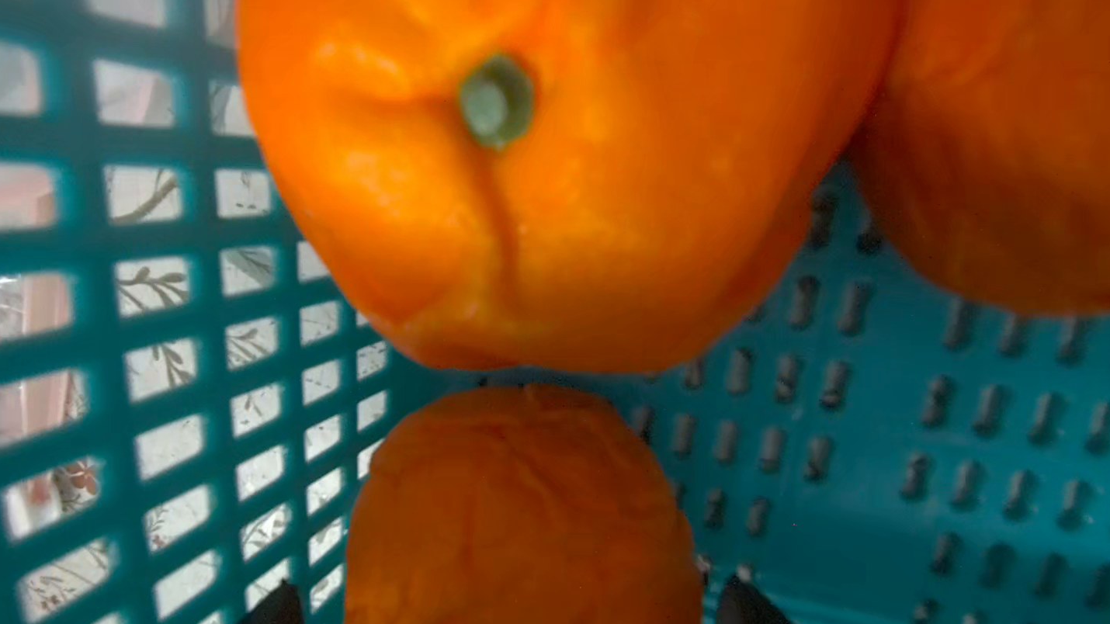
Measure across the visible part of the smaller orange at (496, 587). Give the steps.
Real size ≈ 6.0 cm
Edges: (348, 582), (701, 595)
Size in pixels = √((701 - 348)² + (595 - 582)²) = 353 px
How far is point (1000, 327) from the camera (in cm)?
9.9
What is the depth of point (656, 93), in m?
0.049
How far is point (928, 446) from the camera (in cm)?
10.6
